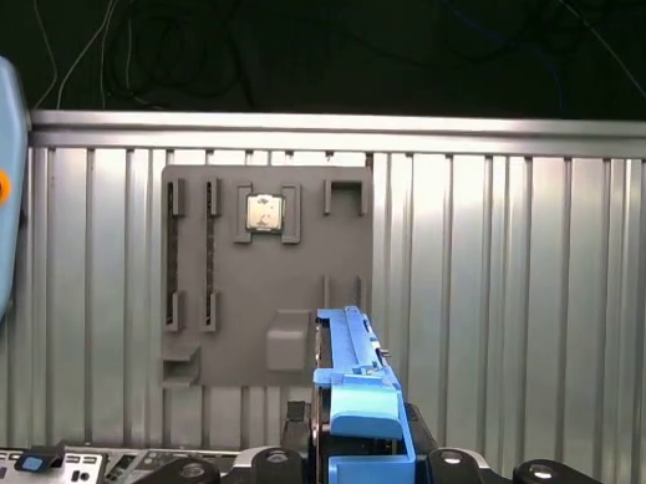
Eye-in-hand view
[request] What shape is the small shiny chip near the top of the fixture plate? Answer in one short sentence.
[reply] The chip is square.
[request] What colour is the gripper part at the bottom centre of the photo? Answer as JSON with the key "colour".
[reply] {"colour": "blue"}
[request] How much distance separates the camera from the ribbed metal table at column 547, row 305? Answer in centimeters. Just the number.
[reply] 49.2
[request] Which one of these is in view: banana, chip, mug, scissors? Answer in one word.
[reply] Chip
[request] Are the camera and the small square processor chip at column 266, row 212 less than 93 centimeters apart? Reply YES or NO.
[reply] YES
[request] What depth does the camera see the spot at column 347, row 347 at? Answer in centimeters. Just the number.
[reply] 17.8
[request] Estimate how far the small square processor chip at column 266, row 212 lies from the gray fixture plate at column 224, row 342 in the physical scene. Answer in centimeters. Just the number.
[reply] 13.5
